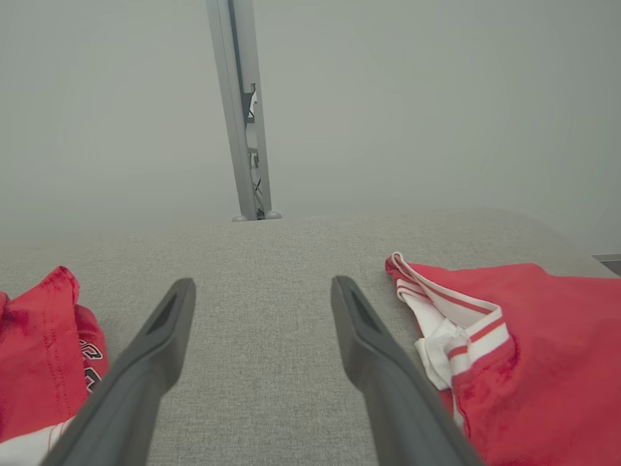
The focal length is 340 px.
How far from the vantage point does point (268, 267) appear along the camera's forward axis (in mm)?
340

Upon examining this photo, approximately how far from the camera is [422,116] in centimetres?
70.6

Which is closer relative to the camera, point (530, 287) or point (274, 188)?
point (530, 287)

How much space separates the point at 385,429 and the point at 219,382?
0.180 m

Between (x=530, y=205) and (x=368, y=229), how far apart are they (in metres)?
0.578

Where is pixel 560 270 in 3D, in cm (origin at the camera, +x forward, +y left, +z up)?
(35.1, -23.5, -3.6)

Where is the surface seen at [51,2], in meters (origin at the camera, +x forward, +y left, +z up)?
(0.533, 0.444, 0.401)

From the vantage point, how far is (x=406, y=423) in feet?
0.206

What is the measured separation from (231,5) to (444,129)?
1.509 ft

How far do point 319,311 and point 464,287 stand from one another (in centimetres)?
11.3

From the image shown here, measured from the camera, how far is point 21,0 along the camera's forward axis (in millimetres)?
524

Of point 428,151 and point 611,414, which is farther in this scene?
point 428,151

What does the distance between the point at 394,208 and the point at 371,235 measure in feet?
1.346

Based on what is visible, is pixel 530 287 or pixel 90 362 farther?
pixel 530 287

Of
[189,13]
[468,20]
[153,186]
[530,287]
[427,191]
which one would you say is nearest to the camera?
[530,287]

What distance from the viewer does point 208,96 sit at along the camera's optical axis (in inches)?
25.26

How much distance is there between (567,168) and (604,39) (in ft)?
0.781

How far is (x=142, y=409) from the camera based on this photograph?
0.060 m

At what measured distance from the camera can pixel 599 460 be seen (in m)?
0.155

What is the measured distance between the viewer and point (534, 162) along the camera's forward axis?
0.772 m

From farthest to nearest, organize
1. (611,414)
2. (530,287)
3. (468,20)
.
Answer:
(468,20) → (530,287) → (611,414)

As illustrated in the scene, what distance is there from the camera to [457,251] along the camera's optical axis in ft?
1.223

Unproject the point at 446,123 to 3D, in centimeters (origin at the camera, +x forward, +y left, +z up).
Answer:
(71.5, -25.8, 21.2)
